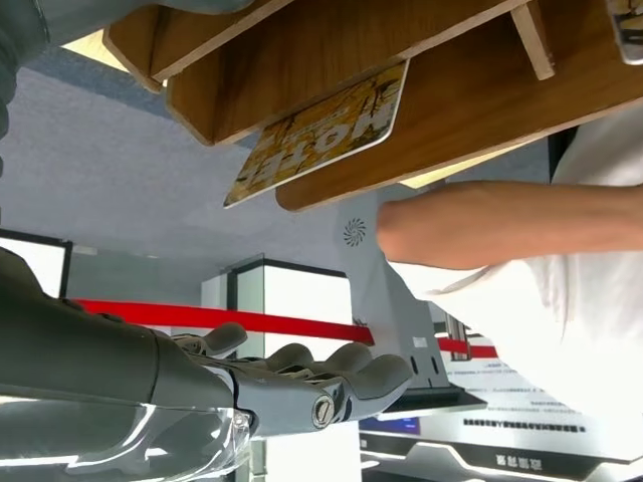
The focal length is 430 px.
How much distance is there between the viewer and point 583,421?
270.67 inches

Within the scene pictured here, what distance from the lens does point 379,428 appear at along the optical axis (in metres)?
9.27

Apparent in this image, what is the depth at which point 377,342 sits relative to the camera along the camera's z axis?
1.26 meters

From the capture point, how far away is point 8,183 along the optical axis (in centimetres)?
206.2

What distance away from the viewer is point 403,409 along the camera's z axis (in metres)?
1.07
